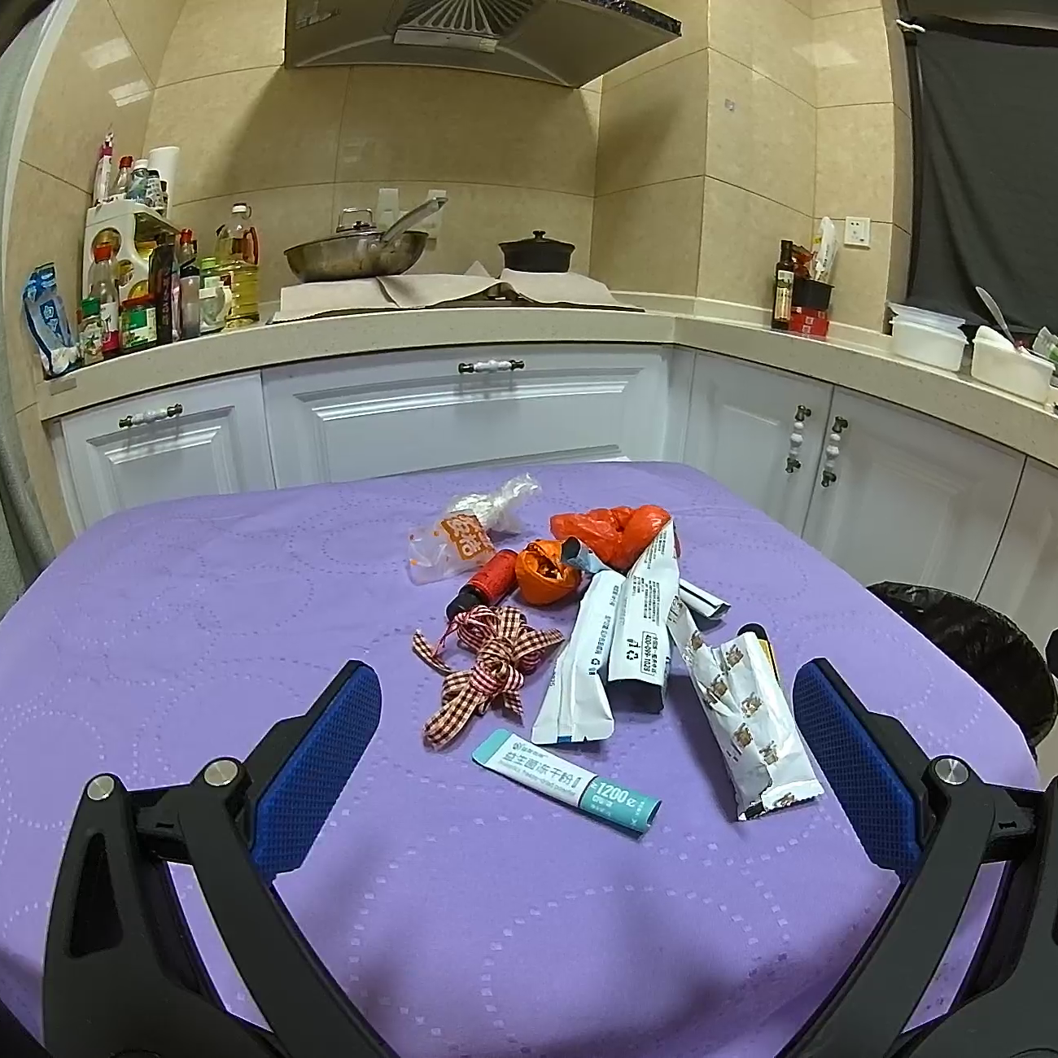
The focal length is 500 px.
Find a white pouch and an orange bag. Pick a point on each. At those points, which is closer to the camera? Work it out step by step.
White pouch: at (765, 754), depth ≈ 19.2 cm
Orange bag: at (544, 578), depth ≈ 32.3 cm
Depths: 19.2 < 32.3
Closer: white pouch
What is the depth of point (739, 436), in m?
0.933
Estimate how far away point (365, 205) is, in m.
1.030
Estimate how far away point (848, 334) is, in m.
1.192
